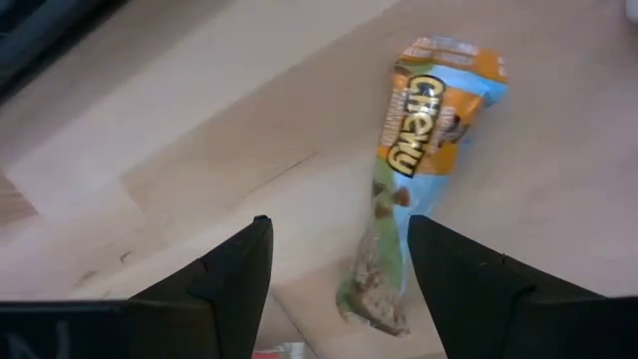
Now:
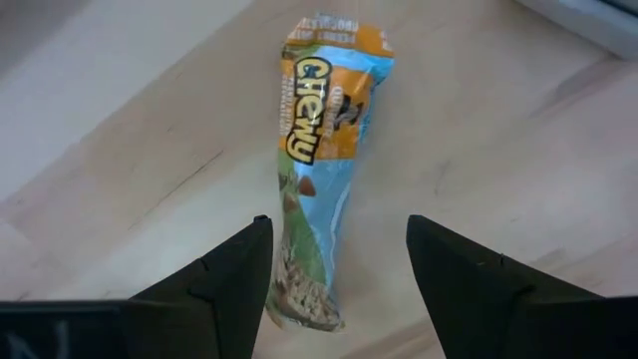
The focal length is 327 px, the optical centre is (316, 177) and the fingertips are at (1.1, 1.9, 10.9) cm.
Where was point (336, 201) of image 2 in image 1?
[424, 212]
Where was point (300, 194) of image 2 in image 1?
[395, 204]
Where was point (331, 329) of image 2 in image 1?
[396, 334]
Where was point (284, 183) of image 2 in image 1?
[379, 191]
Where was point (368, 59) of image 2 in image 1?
[483, 82]
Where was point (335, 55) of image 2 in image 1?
[450, 75]
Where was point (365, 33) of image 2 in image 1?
[483, 57]
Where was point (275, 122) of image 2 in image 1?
[377, 130]
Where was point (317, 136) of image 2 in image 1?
[422, 151]
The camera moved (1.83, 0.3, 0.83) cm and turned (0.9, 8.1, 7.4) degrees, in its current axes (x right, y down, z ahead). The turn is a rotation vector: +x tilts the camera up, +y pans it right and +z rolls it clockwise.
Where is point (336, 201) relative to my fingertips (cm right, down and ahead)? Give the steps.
Same point in image 1: (424, 212)
Lens distortion: small
Without the rotation = (424, 212) rotated by (-0.9, -8.1, -7.4) degrees = (379, 205)
Disparity in x = 379 − 336 = 43 px
Pixels from centre = 379 − 316 = 63 px
Depth = (focal length × move right − pixels from centre × move ahead) / disparity = (327 × 1.83 − 63 × 0.83) / 43 = (598.41 − 52.29) / 43 = 546.12 / 43 = 12.7 cm
Right of the camera = (x − centre x) × depth / focal length = (336 − 316) × 12.7 / 327 = 0.8 cm
Down from the camera = (y − centre y) × depth / focal length = (201 − 177) × 12.7 / 327 = 0.9 cm
Offset = (right, down, depth) − fingertips = (0.8, 0.9, 12.7) − (1.1, 1.9, 10.9) = (-0.3, -1.0, 1.8) cm
Would closing now pinch that exact spot? no
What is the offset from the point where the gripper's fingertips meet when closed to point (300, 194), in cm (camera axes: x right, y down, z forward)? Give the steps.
Same point in image 1: (395, 204)
Lens distortion: small
Without the rotation = (395, 204) rotated by (-0.9, -8.1, -7.4) degrees = (351, 201)
Disparity in x = 351 − 300 = 51 px
Pixels from centre = 351 − 316 = 35 px
Depth = (focal length × move right − pixels from centre × move ahead) / disparity = (327 × 1.83 − 35 × 0.83) / 51 = (598.41 − 29.05) / 51 = 569.36 / 51 = 11.2 cm
Right of the camera = (x − centre x) × depth / focal length = (300 − 316) × 11.2 / 327 = -0.5 cm
Down from the camera = (y − centre y) × depth / focal length = (194 − 177) × 11.2 / 327 = 0.6 cm
Offset = (right, down, depth) − fingertips = (-0.5, 0.6, 11.2) − (1.1, 1.9, 10.9) = (-1.6, -1.3, 0.3) cm
Would closing now pinch that exact spot? maybe
